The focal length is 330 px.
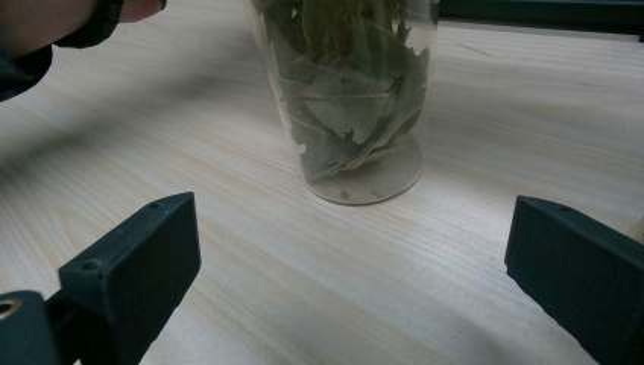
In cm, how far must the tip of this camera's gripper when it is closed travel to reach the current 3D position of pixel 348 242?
3.2

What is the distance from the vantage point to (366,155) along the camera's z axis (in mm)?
134

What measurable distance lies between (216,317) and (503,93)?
0.186 m

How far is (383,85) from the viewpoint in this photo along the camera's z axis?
0.115m

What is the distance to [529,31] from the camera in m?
0.226

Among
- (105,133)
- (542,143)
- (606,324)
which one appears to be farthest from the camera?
(105,133)

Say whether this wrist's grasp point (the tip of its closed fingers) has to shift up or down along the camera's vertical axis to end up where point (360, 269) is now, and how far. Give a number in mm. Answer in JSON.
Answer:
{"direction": "down", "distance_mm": 28}

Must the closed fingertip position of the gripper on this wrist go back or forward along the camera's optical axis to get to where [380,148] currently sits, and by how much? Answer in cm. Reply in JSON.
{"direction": "forward", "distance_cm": 1.9}

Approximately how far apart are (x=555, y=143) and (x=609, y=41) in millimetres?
105

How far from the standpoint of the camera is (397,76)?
4.50 inches

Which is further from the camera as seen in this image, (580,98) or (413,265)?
(580,98)

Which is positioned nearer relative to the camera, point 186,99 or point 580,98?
point 580,98

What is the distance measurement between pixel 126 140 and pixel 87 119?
0.199 feet

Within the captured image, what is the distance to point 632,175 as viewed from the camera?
13.6 cm

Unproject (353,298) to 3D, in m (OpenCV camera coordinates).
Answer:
(0.012, 0.043, 0.122)

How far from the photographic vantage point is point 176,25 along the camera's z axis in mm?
362

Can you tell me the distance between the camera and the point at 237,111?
221 mm

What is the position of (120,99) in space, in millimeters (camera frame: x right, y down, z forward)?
(-162, -67, 265)

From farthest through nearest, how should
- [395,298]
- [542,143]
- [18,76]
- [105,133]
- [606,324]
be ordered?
[105,133], [18,76], [542,143], [395,298], [606,324]

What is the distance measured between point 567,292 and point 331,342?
72mm

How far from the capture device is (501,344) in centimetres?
10.4

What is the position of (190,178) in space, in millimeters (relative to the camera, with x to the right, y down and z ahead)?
(-73, -2, 184)

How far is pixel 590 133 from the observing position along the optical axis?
156 millimetres

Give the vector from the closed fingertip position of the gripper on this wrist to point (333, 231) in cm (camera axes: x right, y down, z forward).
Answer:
(-0.4, 1.5, 3.1)

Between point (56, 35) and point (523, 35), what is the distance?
298 mm

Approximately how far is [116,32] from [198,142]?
285 millimetres

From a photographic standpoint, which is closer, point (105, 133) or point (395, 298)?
point (395, 298)
